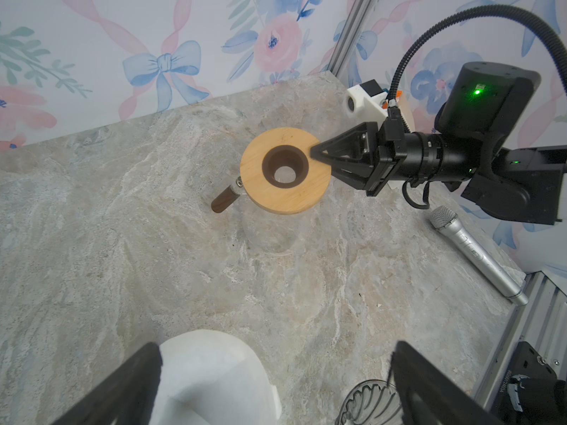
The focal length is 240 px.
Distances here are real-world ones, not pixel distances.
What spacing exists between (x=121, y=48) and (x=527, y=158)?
57.3cm

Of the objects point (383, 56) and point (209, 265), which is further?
point (383, 56)

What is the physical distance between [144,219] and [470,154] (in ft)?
1.496

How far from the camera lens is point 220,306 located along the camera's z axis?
13.39 inches

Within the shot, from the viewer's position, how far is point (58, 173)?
36.2 centimetres

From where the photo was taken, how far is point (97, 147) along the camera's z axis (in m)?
0.401

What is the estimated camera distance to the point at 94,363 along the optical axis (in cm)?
27.2

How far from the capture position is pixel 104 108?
0.422 m

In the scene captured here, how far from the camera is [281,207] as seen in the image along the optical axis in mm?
292

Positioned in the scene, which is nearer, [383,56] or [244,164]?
[244,164]

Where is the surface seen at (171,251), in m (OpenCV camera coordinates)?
(-0.171, 0.056, 0.357)

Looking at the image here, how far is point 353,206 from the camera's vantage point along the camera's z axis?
503 mm

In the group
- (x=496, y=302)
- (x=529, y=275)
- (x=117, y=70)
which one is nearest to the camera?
(x=117, y=70)

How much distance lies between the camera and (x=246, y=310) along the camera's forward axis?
348 millimetres

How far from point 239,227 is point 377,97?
0.278 m

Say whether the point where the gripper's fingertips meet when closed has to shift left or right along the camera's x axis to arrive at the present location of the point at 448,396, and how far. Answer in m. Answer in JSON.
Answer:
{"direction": "right", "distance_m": 0.049}

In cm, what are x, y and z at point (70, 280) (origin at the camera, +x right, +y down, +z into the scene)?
(-28.0, 8.4, 30.2)

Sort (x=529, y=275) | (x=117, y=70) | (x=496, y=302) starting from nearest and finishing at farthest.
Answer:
(x=117, y=70), (x=496, y=302), (x=529, y=275)

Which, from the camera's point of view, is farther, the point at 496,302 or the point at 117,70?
the point at 496,302

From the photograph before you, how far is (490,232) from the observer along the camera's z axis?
61.8cm

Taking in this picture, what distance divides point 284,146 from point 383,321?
12.33 inches

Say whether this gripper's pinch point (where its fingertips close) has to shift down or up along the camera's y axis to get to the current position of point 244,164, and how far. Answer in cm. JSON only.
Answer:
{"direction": "up", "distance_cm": 10.9}

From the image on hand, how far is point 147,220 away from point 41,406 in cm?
22.5

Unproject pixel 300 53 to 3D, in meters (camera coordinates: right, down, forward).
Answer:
(0.044, -0.392, 0.637)

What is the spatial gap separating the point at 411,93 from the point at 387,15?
18.7 centimetres

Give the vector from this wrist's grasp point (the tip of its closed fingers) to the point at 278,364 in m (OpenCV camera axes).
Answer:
(-0.004, 0.145, 0.234)

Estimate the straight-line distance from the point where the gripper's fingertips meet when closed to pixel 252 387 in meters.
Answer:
0.105
